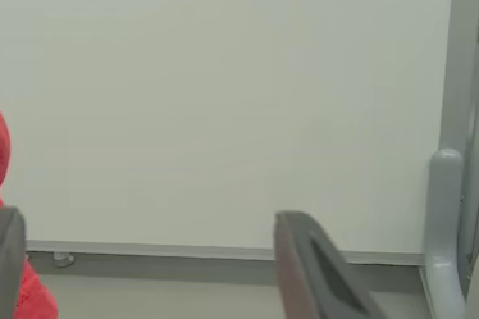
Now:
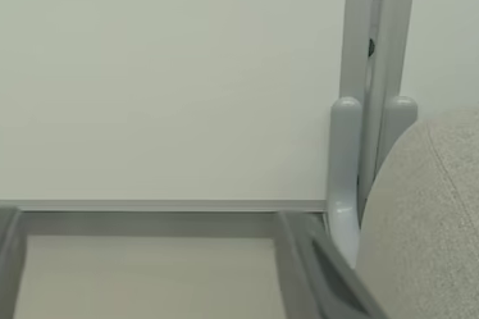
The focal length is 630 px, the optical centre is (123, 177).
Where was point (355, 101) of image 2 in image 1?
[456, 153]
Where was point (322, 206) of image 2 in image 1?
[419, 260]
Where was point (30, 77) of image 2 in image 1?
[122, 123]
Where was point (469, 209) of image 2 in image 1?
out of view
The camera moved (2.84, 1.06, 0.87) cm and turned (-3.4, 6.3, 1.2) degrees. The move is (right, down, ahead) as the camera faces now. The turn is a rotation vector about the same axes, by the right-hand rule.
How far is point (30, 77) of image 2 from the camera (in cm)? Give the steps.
In image 1: (122, 123)
Lens distortion: small
Corrected for the turn = (122, 123) rotated by (3.4, -6.3, -1.2) degrees = (51, 85)
Disparity in x = 51 - 30 = 21 px
Pixels from centre = 51 - 123 = -72 px
Depth = (focal length × move right - pixels from centre × move ahead) / disparity = (630 × 2.84 - (-72) × 0.87) / 21 = (1789.2 - (-62.64)) / 21 = 1851.84 / 21 = 88.2 cm
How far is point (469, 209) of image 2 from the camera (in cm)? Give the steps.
In image 1: out of view, so can't triangulate
Depth by eye ≈ 41.5 cm
